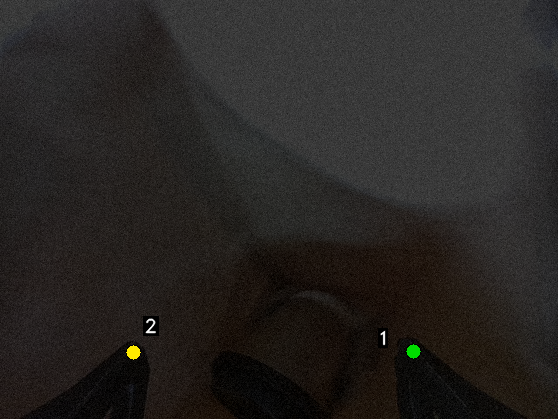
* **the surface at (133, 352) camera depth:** 9 cm
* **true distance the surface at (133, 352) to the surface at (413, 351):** 9 cm
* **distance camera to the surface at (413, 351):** 8 cm
